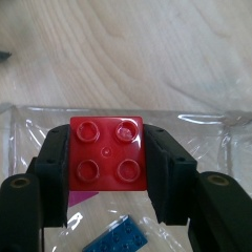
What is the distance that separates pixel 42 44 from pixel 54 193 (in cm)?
21.5

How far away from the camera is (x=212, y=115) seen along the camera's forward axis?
255 mm

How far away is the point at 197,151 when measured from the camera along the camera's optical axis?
0.828 feet

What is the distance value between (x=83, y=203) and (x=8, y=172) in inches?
3.49

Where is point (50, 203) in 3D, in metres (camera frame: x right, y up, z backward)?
(-0.025, -0.025, -0.072)

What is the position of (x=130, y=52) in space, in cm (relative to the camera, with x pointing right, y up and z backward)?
(0.4, 7.9, -24.9)

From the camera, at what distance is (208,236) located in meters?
0.070

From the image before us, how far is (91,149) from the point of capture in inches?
3.89

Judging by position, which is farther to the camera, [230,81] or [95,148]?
[230,81]

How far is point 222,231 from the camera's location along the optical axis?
0.192 feet

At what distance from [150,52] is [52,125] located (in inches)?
5.19

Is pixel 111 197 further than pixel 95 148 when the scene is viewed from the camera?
Yes

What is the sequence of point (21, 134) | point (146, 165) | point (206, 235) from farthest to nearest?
point (21, 134), point (146, 165), point (206, 235)

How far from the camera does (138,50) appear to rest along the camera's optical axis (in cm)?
24.9

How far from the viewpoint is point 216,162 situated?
25.4 centimetres

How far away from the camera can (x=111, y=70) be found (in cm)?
24.7

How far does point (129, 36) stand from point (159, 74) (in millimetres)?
52
